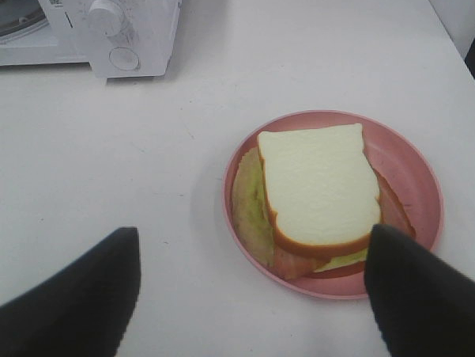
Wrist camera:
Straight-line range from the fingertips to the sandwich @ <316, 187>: 24.4 centimeters.
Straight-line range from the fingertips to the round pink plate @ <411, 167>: 33.4 centimeters.
